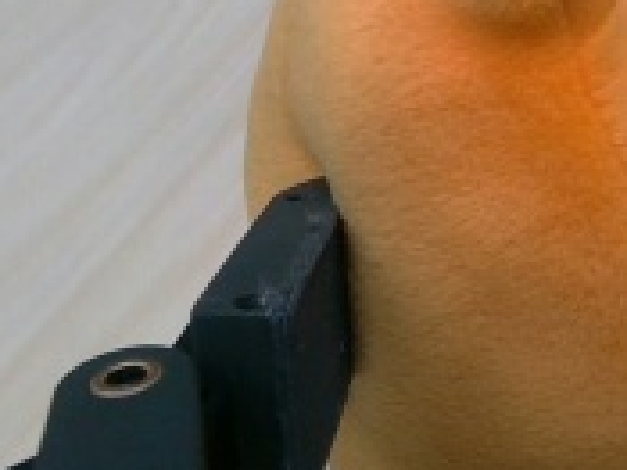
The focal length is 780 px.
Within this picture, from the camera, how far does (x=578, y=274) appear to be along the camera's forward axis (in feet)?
0.239

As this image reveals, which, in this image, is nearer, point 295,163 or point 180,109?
point 295,163

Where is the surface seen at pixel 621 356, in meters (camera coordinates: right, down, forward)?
(0.030, 0.012, 0.073)

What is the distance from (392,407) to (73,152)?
0.236 metres

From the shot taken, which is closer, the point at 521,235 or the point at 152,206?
the point at 521,235

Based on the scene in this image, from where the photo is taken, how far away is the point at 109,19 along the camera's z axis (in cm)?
35.6

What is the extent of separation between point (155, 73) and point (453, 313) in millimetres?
259

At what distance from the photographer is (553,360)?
75 mm

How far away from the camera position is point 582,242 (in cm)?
7.2

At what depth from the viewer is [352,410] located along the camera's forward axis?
0.092m

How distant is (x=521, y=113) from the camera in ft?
0.235

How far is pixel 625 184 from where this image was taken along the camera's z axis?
7.0 cm

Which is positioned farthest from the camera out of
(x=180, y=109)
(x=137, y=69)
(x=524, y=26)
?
(x=137, y=69)

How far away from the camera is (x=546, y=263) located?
0.241ft

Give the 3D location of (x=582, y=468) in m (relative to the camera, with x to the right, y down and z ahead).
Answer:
(0.027, 0.024, 0.077)

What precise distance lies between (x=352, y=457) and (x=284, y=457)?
2.5 centimetres

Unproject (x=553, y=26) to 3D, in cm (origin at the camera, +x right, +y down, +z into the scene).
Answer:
(2.2, -1.9, 6.9)

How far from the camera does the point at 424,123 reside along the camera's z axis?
0.248 ft

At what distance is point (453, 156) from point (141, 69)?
264 mm

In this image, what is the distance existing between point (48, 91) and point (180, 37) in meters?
0.054

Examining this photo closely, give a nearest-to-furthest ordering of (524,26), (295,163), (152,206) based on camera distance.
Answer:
1. (524,26)
2. (295,163)
3. (152,206)
